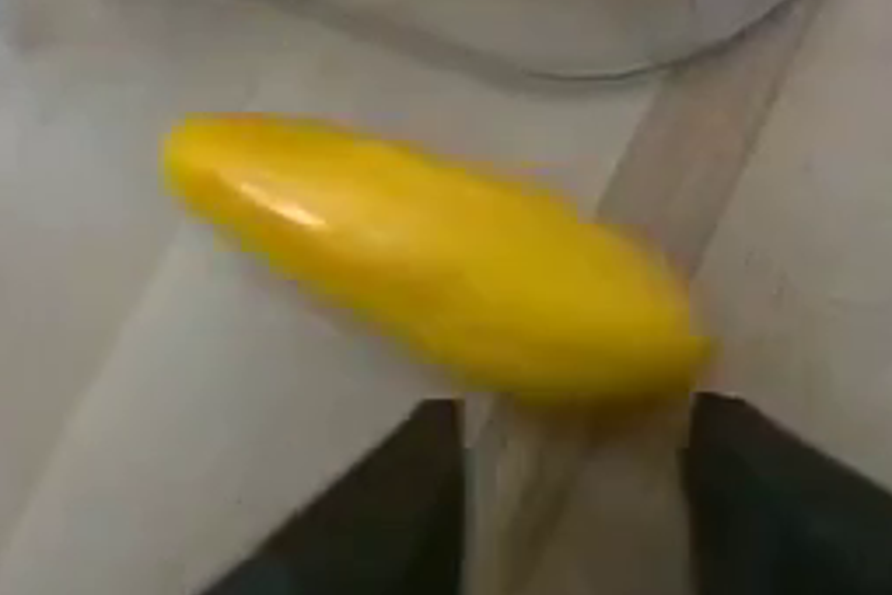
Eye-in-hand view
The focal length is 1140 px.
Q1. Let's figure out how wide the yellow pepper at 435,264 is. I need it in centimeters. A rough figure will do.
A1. 2 cm

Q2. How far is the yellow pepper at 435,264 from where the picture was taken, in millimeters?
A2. 106 mm

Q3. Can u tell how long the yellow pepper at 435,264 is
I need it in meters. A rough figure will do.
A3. 0.06 m

